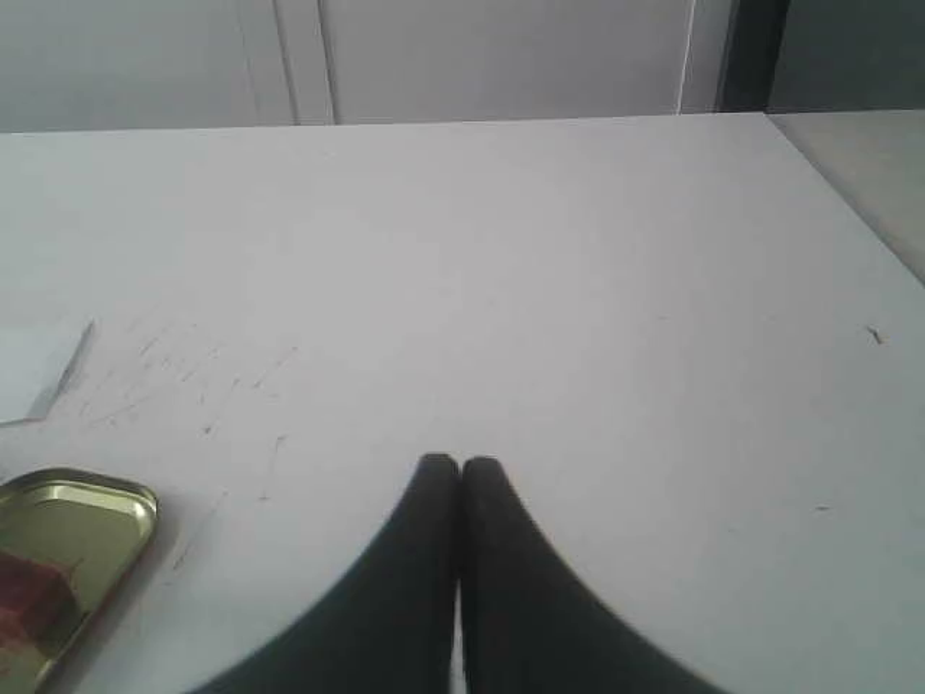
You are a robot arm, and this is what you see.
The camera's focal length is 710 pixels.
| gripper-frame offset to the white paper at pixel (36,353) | left 251 millimetres, down 102 millimetres, forward 299 millimetres |
